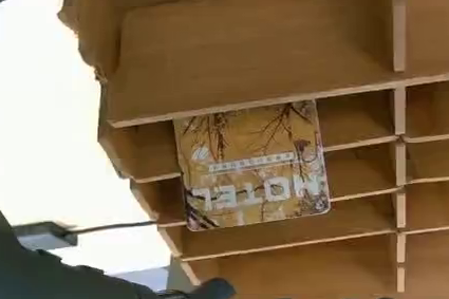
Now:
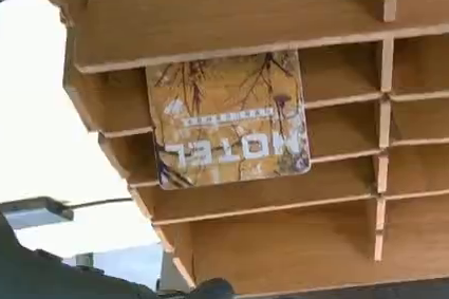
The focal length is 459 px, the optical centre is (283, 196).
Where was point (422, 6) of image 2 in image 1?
[431, 51]
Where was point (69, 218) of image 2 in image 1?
[72, 243]
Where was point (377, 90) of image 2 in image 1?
[392, 133]
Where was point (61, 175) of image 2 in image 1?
[73, 204]
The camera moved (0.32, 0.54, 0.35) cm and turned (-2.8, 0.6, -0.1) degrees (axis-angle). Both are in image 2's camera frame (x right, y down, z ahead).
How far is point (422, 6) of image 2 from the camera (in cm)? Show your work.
Match in image 1: (431, 51)
Lens distortion: small
Without the rotation = (431, 51) rotated by (2.8, -0.6, 0.1) degrees = (428, 27)
Parallax in y = 27 - 6 = 21 px
Pixels from centre = 27 - 196 = -169 px
Depth = (focal length * move down - pixels from centre * move ahead) / parallax = (459 * 0.54 - (-169) * 0.35) / 21 = (247.86 - (-59.15)) / 21 = 307.01 / 21 = 14.6 cm
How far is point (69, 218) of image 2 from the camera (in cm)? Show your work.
Match in image 1: (72, 243)
Lens distortion: small
Without the rotation = (72, 243) rotated by (2.8, -0.6, 0.1) degrees = (67, 220)
Parallax in x = 67 - 69 = -2 px, too small to triangulate
Depth ≈ 50.3 cm
